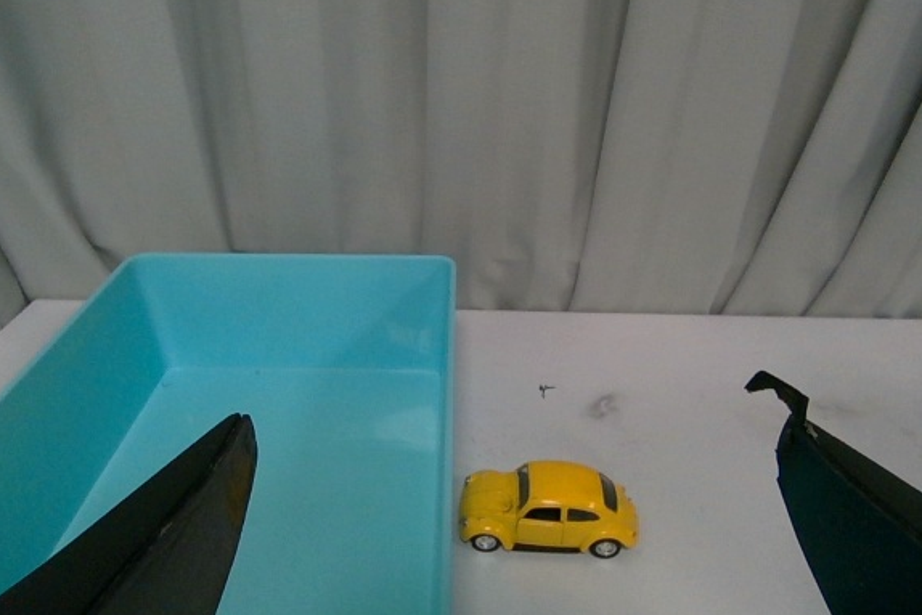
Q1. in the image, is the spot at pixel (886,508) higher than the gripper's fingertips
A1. no

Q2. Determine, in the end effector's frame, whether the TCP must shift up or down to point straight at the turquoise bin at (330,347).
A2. down

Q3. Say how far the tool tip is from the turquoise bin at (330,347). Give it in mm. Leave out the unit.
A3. 421

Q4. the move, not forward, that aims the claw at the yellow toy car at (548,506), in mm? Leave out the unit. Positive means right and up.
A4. +49, -221

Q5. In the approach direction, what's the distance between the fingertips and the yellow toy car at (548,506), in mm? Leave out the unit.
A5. 173

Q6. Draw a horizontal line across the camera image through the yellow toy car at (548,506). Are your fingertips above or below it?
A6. above

